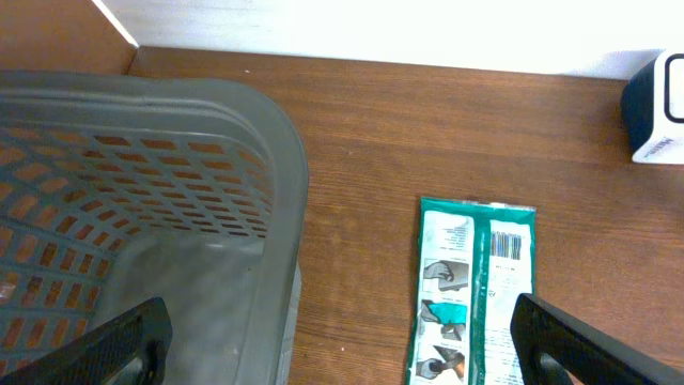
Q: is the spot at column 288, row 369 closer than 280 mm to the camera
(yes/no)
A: No
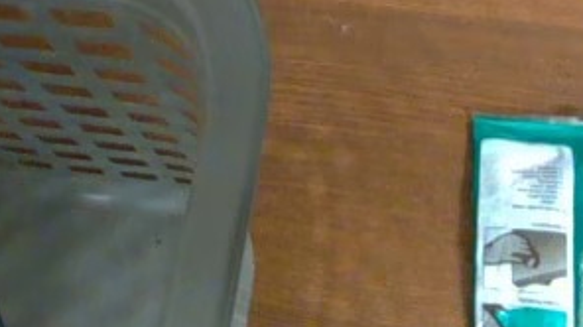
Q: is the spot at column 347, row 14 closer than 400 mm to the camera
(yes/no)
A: No
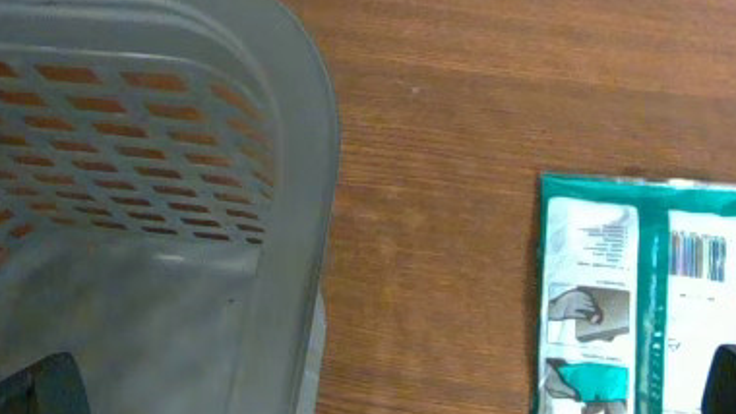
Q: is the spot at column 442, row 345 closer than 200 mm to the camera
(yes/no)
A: No
